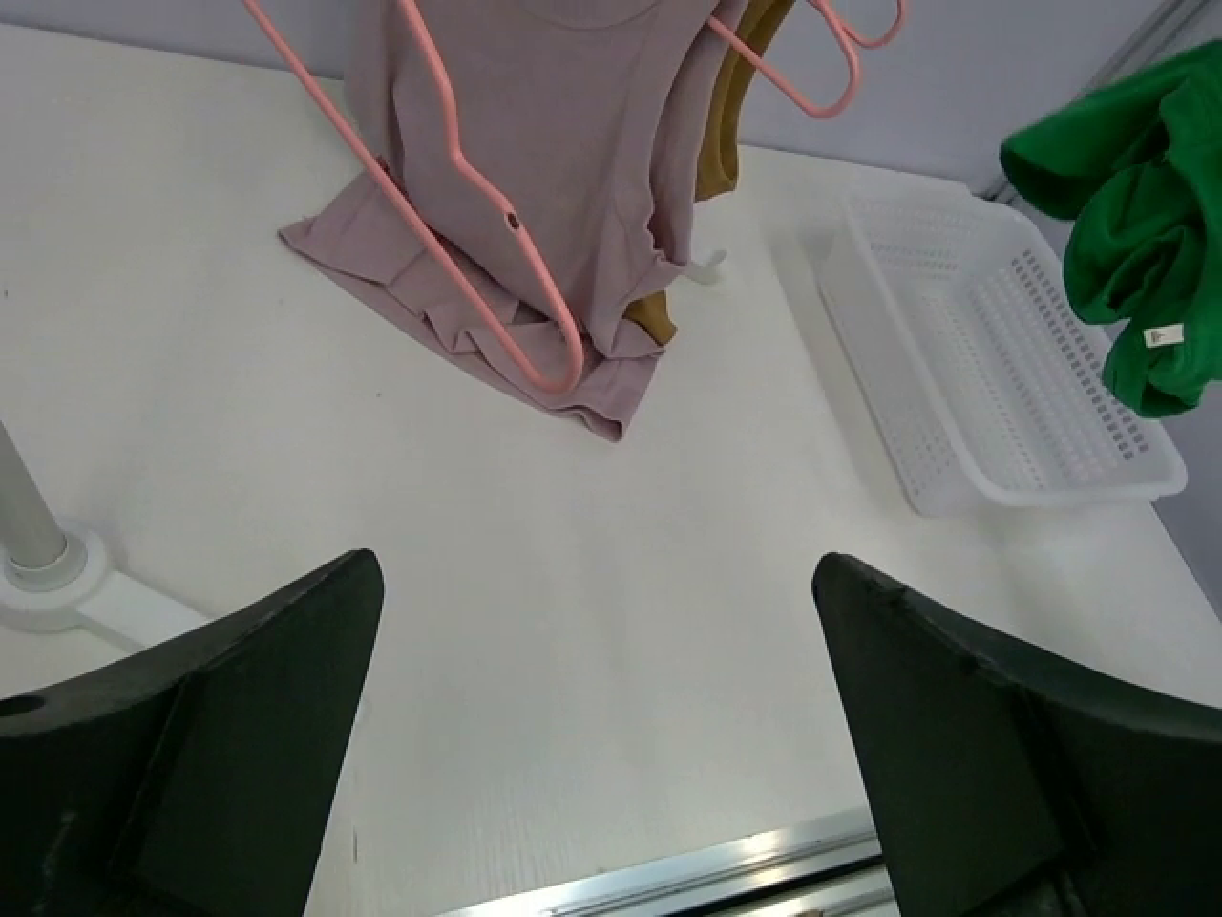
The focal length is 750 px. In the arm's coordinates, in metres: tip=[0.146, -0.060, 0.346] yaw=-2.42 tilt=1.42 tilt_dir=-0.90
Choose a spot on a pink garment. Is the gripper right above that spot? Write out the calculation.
Pink garment: pixel (583, 94)
Spot straight below the gripper: (418, 789)
Gap right in the picture ≈ 0.022 m
Gap up in the picture ≈ 0.356 m
Picture right, in the arm's axes = (cos(yaw), sin(yaw)) = (cos(-2.42), sin(-2.42)) = (-0.751, -0.661)
Picture up, in the arm's axes = (-sin(yaw), cos(yaw)) = (0.661, -0.751)
Move = gap right × picture right + gap up × picture up = 0.022 × (-0.751, -0.661) + 0.356 × (0.661, -0.751) = (0.219, -0.282) m
New position = tip + move = (0.146, -0.060) + (0.219, -0.282) = (0.365, -0.342) m
Length of the move = √(0.219² + (-0.282)²) = 0.357 m
Lined up (within 0.02 m)? 0.357 ≥ 0.02, so no
